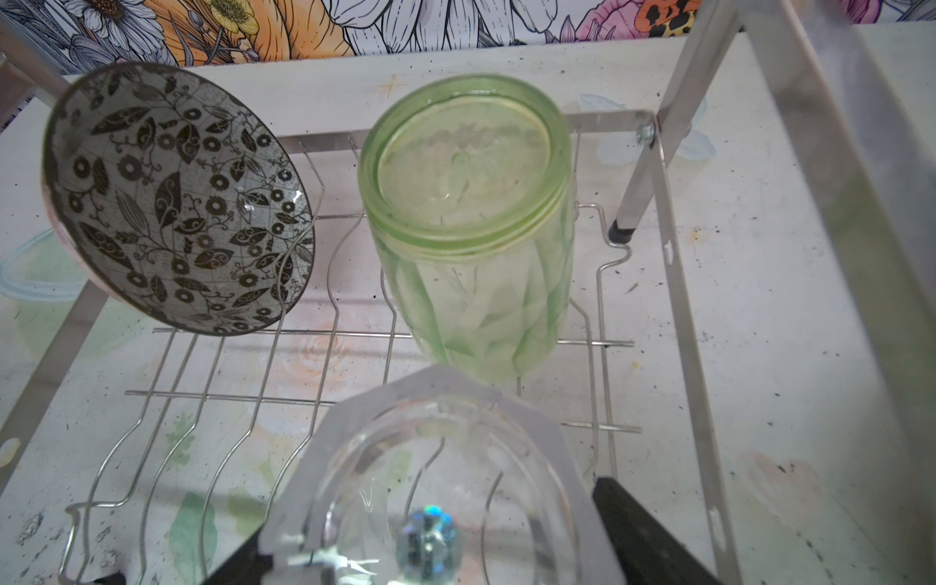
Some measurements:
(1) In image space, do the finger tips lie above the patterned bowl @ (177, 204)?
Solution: No
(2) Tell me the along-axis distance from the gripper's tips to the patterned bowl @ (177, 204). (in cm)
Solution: 13.2 cm
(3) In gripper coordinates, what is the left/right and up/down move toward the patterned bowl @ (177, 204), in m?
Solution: Left 0.157 m, then up 0.054 m
